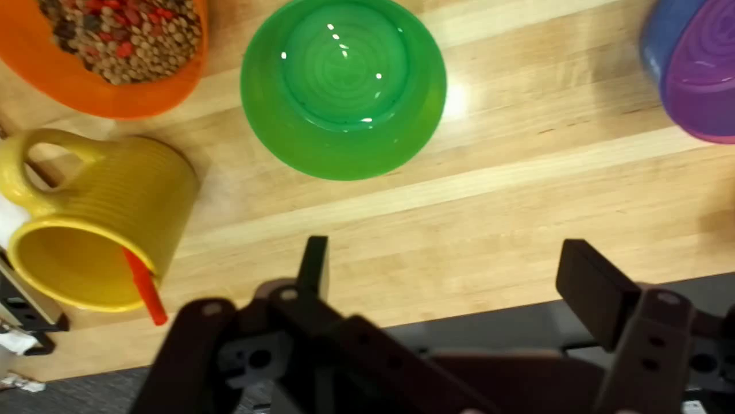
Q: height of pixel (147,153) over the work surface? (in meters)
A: It's 0.019m up.
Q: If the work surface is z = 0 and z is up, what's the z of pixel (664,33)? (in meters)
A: Its height is 0.037m.
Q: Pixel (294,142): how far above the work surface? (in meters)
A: It's 0.030m up.
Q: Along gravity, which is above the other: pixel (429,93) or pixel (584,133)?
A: Pixel (429,93) is higher.
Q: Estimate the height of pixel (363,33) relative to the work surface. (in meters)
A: Its height is 0.000m.
